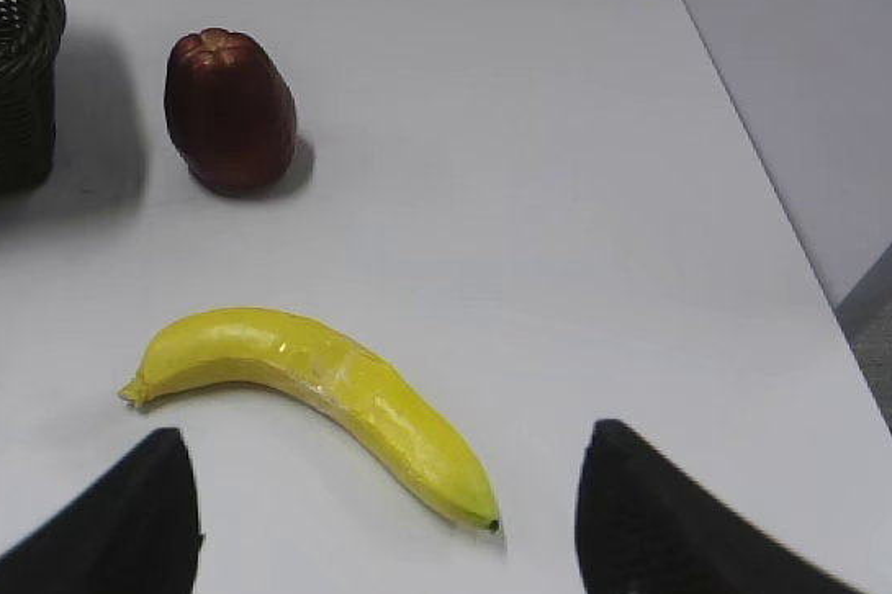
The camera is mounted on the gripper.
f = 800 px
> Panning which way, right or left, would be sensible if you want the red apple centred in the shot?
left
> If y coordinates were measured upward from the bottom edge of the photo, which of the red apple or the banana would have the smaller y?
the banana
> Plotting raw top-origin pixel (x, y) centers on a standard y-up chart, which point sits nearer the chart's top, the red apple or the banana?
the banana
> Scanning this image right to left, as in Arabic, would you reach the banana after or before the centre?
after
